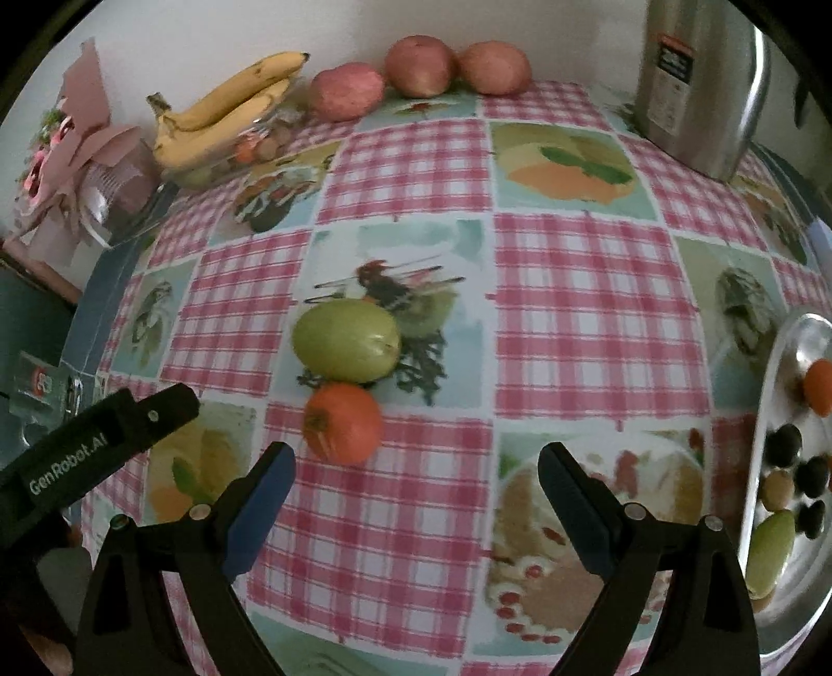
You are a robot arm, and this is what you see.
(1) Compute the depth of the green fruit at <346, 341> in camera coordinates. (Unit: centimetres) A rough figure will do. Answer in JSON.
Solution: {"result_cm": 13}
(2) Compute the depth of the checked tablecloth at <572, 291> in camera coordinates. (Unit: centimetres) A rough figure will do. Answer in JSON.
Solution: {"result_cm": 15}
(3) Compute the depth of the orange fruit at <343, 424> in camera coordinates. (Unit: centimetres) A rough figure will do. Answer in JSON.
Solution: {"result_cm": 12}
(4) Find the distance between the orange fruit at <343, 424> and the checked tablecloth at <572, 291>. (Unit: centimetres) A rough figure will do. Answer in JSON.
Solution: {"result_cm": 13}
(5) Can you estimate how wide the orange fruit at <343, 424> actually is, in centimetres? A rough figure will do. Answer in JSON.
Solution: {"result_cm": 3}
